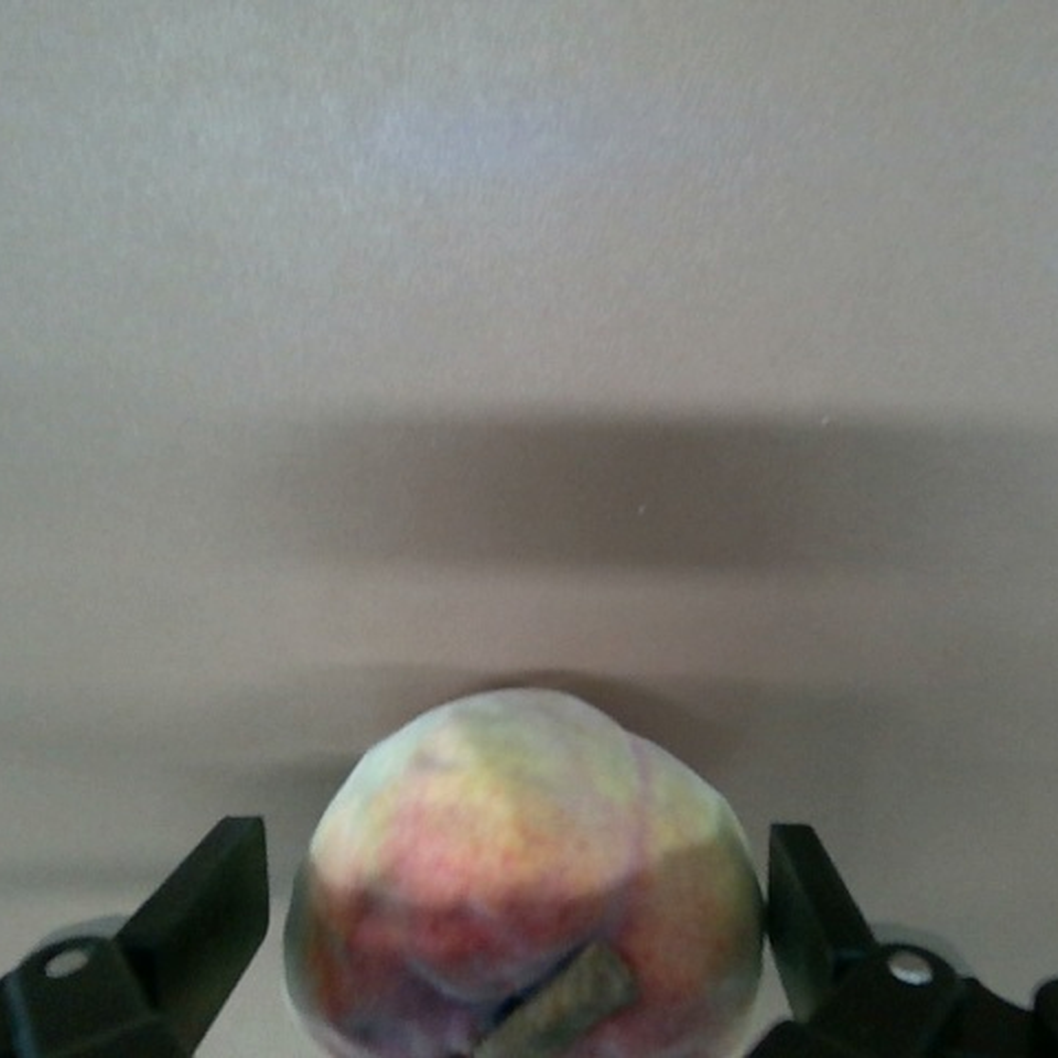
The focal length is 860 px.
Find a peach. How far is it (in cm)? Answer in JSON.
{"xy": [514, 832], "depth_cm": 12.4}
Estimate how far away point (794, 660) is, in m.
0.175
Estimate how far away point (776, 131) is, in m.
0.150
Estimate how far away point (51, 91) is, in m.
0.145
